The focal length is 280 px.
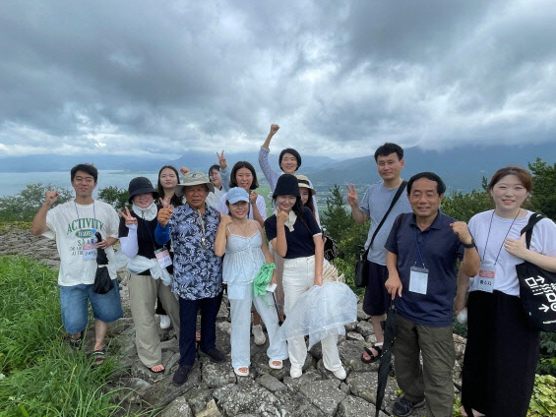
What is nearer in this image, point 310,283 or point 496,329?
point 496,329

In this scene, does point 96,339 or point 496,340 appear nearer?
point 496,340

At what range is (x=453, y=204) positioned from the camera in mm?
26773

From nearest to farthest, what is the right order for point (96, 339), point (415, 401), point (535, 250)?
point (535, 250) → point (415, 401) → point (96, 339)

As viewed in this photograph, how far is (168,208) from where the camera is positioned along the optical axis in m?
3.01

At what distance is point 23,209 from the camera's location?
33.2m

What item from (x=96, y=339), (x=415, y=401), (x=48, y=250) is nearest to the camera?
(x=415, y=401)

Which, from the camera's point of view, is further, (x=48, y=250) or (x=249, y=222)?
(x=48, y=250)

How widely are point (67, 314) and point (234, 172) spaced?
287cm

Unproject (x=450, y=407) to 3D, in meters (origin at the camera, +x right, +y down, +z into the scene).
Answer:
(1.48, 1.72, 2.46)

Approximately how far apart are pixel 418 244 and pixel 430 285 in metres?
0.36

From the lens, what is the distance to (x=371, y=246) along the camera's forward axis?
347 centimetres

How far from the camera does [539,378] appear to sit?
3.50 meters

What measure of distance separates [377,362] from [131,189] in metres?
3.76

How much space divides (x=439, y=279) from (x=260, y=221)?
2233 millimetres

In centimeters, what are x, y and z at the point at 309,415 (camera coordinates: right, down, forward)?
(31, 211, 282)

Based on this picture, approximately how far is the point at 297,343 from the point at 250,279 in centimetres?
96

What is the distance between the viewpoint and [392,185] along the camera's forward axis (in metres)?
3.38

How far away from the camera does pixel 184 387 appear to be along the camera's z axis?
127 inches

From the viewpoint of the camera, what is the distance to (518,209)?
2421 mm

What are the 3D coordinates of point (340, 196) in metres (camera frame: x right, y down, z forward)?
(6.24, -1.17, 28.79)

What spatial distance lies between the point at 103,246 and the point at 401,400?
3772mm

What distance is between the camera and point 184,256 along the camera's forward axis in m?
3.19
